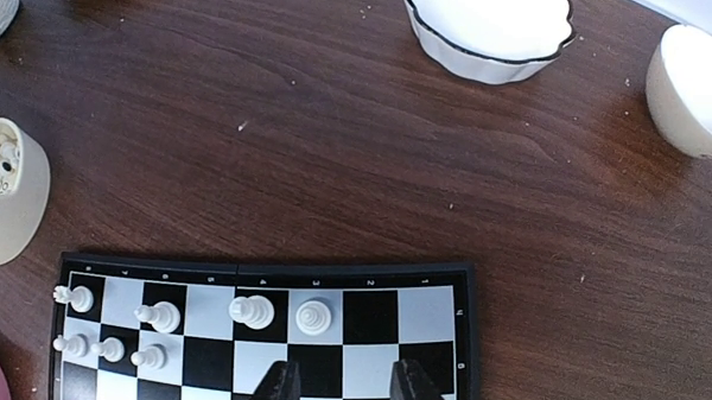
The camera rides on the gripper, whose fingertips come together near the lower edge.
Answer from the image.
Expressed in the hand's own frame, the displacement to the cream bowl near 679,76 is 10 inches to the right, 2 inches up and 7 inches forward.
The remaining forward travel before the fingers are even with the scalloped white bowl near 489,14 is 11 inches.
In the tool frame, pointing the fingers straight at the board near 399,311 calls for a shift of 1 inch to the right and 3 inches down.
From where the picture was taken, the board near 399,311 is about 9 inches away.
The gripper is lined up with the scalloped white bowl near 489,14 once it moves 5 inches to the right and 3 inches up.
